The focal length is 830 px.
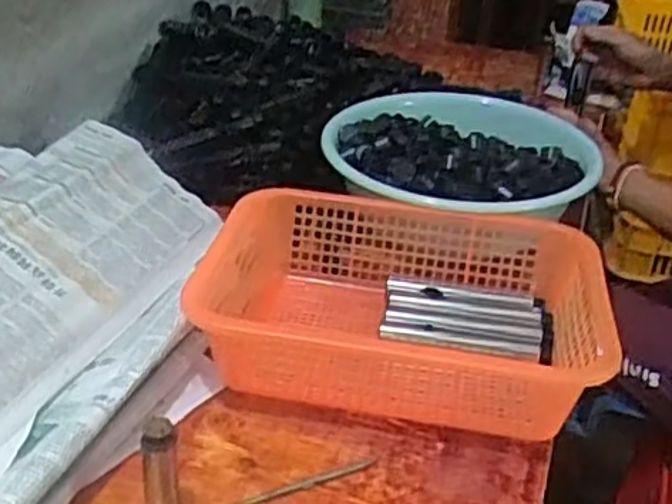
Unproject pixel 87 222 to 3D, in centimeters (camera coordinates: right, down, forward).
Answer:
(-22.4, -2.6, 74.3)

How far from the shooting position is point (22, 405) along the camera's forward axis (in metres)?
0.603

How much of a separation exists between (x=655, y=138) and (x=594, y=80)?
0.580ft

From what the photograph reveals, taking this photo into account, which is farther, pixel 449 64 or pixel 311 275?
pixel 449 64

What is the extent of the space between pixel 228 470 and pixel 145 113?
0.540 meters

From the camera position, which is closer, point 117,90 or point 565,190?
point 565,190

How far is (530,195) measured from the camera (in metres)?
0.822

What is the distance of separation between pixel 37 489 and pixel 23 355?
0.413ft

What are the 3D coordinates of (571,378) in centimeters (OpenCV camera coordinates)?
(16.8, 9.0, 60.5)

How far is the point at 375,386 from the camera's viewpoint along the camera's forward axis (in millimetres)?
649

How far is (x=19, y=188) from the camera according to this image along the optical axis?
738mm

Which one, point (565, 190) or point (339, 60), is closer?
point (565, 190)

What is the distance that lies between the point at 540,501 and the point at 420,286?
255 mm

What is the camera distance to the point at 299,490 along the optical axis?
0.610 meters

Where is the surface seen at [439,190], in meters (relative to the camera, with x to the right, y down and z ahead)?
(0.106, -0.064, 0.866)

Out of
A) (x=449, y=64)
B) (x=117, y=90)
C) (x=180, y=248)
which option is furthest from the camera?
(x=449, y=64)

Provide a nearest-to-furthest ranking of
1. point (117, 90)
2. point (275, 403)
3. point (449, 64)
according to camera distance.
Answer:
point (275, 403) → point (117, 90) → point (449, 64)

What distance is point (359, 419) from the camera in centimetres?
67.8

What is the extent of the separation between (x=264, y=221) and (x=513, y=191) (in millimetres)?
245

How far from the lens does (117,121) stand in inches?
39.33

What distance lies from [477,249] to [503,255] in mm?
25

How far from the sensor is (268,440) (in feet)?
2.143

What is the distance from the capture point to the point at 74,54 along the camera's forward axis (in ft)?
3.124
